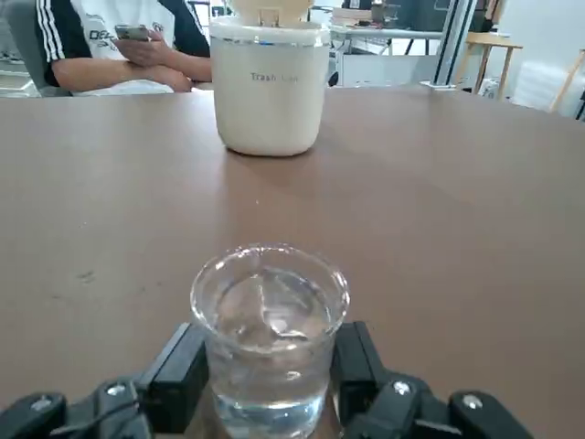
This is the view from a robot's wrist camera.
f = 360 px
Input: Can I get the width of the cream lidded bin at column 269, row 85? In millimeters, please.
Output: 125 millimeters
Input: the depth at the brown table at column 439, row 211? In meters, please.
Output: 0.335 meters
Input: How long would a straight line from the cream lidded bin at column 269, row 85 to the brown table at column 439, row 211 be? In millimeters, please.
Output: 211 millimeters
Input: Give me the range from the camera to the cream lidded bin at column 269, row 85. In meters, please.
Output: 0.363 meters
